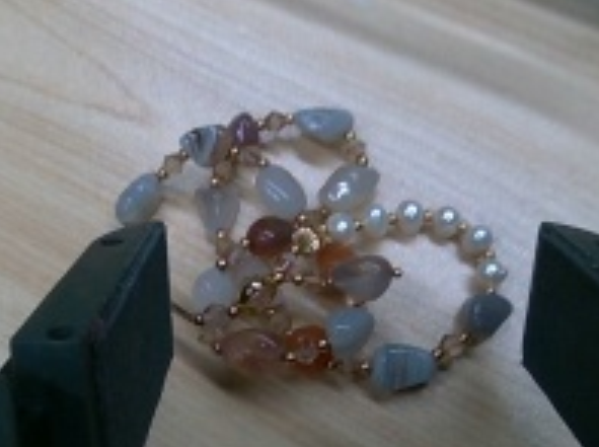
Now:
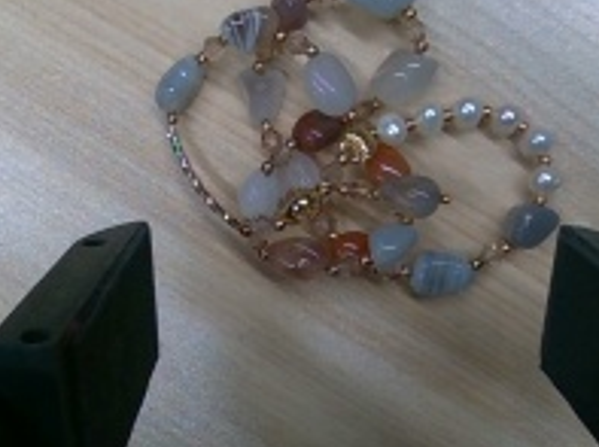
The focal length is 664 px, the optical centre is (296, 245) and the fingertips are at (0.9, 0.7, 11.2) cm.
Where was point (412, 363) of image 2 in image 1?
out of view
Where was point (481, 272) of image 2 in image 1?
[443, 368]
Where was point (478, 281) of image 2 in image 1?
[441, 379]
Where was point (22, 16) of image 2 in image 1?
out of view
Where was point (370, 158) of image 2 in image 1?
[321, 251]
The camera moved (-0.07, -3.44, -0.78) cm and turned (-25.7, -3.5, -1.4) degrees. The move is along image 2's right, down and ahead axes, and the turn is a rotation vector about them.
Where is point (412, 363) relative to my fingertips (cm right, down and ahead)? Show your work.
Same point in image 1: out of view, so can't triangulate
Depth by eye ≈ 12.3 cm
Right of the camera = (x − centre x) × depth / focal length = (412 − 296) × 12.3 / 664 = 2.1 cm
Down from the camera = (y − centre y) × depth / focal length = (363 − 245) × 12.3 / 664 = 2.2 cm
Offset = (right, down, depth) − fingertips = (2.1, 2.2, 12.3) − (0.9, 0.7, 11.2) = (1.2, 1.5, 1.1) cm
Between the fingers? maybe
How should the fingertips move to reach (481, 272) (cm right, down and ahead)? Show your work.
Same point in image 1: (443, 368)
Lens distortion: small
Corrected for the turn = (443, 368) rotated by (25.7, 3.5, 1.4) degrees = (490, 68)
Parallax in y = 68 − 272 = -204 px
Pixels from centre = 68 − 245 = -177 px
Depth = (focal length × move down − pixels from centre × move ahead) / parallax = (664 × (-3.44) − (-177) × (-0.78)) / (-204) = (-2284.16 − 138.06) / (-204) = -2422.22 / (-204) = 11.9 cm
Right of the camera = (x − centre x) × depth / focal length = (481 − 296) × 11.9 / 664 = 3.3 cm
Down from the camera = (y − centre y) × depth / focal length = (272 − 245) × 11.9 / 664 = 0.5 cm
Offset = (right, down, depth) − fingertips = (3.3, 0.5, 11.9) − (0.9, 0.7, 11.2) = (2.4, -0.2, 0.7) cm
Between the fingers? maybe
